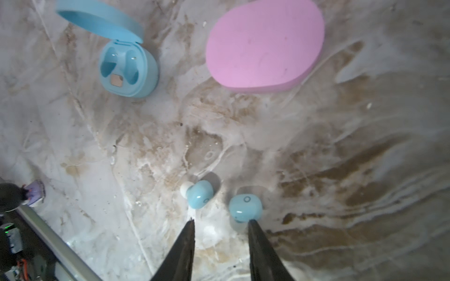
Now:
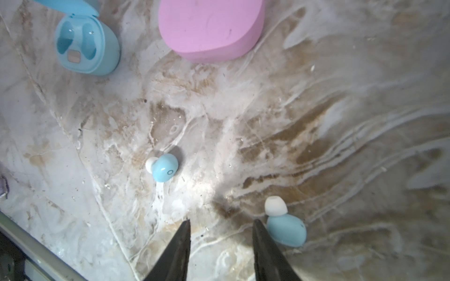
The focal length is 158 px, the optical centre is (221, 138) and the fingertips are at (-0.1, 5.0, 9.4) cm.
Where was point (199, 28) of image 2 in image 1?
[251, 66]
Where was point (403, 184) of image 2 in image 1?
out of view
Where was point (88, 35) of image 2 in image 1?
[130, 60]
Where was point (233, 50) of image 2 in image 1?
[283, 86]
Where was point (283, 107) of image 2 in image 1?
[332, 143]
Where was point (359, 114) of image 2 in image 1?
[426, 159]
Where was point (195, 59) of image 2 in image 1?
[240, 91]
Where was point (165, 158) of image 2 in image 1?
[202, 186]
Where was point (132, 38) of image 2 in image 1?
[171, 63]
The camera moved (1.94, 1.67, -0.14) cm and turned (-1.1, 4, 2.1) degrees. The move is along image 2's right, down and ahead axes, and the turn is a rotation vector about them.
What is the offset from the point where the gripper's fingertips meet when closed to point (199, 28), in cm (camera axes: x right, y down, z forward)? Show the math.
Match in image 1: (251, 66)
Lens distortion: small
With the camera's turn undone = (251, 66) rotated by (1.1, -4, -2.1) degrees = (237, 62)
Shift in x = 237 - 199 = 38 px
Pixels from centre = 237 - 221 = 16 px
Depth = (focal length × move right - pixels from centre × move ahead) / shift = (158 × 1.94 - 16 × (-0.14)) / 38 = (306.52 - (-2.24)) / 38 = 308.76 / 38 = 8.1 cm
Right of the camera ≈ -1.1 cm
Down from the camera ≈ -5.3 cm
Offset = (right, down, depth) - fingertips = (-1.1, -5.3, 8.1) - (-0.1, 5.0, 9.4) = (-1.0, -10.3, -1.3) cm
Would closing now pinch that exact spot? no
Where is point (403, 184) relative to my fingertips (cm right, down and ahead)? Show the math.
Match in image 1: out of view, so can't triangulate
Estimated depth ≈ 8.0 cm
Right of the camera = (x - centre x) × depth / focal length = (403 - 221) × 8.0 / 158 = 9.2 cm
Down from the camera = (y - centre y) × depth / focal length = (184 - 138) × 8.0 / 158 = 2.3 cm
Offset = (right, down, depth) - fingertips = (9.2, 2.3, 8.0) - (-0.1, 5.0, 9.4) = (9.3, -2.7, -1.4) cm
Would closing now pinch that exact spot? no
